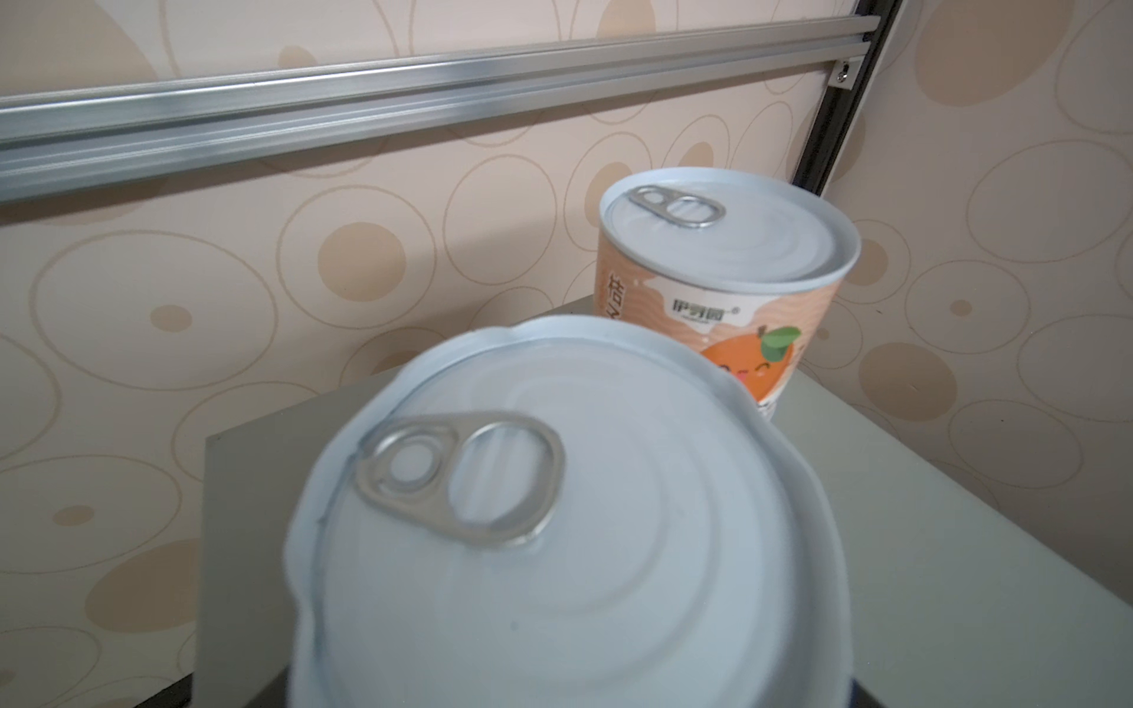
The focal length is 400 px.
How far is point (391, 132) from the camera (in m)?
0.222
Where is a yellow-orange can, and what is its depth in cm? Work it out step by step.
Pixel: (726, 254)
Endpoints: (601, 200), (820, 321)
Apparent size = √((820 − 601)² + (321 − 200)²) = 250 px
True size ≈ 7.4 cm
Distance from the camera = focal length × true size / apparent size = 400 × 7.4 / 250 = 11.8 cm
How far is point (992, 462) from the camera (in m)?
0.475
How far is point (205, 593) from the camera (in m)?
0.104
